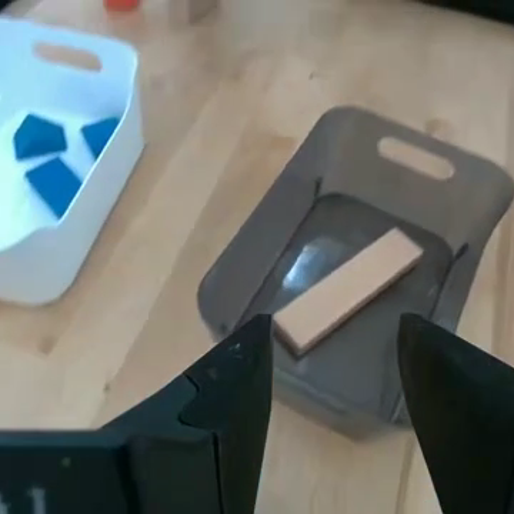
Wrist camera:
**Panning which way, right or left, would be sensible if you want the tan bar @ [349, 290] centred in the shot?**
Right.

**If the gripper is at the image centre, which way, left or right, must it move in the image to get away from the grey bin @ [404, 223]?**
Left.

